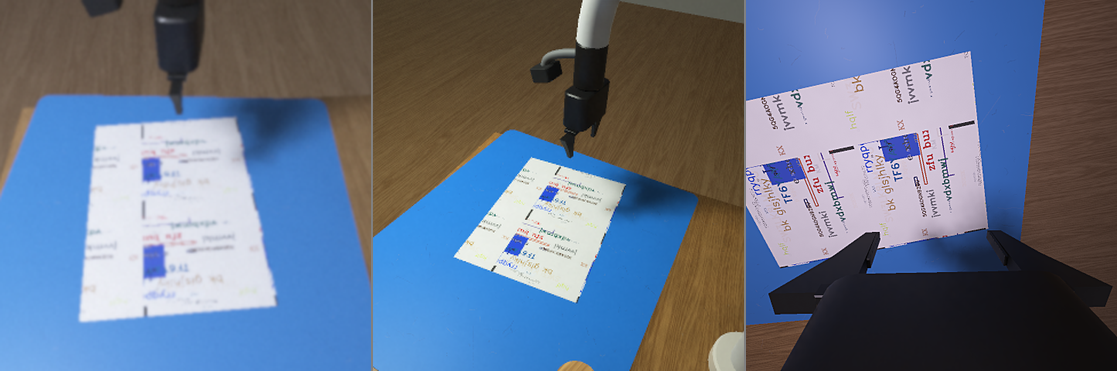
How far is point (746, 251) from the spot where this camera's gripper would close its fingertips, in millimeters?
285

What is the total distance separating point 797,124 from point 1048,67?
118.6 centimetres

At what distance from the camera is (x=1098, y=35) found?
946mm

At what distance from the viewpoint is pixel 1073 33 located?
3.062 feet

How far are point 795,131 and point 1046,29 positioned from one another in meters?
1.208

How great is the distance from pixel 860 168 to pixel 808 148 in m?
0.062

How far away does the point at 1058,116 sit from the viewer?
1049mm

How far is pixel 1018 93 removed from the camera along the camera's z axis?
208 mm

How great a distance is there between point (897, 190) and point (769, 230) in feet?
0.587

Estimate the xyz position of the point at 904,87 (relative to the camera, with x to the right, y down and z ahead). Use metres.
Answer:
(-0.031, -0.104, 0.195)

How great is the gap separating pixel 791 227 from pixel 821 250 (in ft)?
0.160

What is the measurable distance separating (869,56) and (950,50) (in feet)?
0.268

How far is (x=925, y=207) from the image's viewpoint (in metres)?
0.240

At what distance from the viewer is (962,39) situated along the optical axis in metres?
0.187

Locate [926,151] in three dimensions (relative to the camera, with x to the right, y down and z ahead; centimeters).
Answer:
(-0.8, -4.0, 21.8)

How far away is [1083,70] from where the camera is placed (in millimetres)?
988

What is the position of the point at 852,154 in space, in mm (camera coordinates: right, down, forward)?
(-94, -36, 212)

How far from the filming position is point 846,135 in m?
0.205

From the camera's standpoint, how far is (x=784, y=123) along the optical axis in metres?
0.195
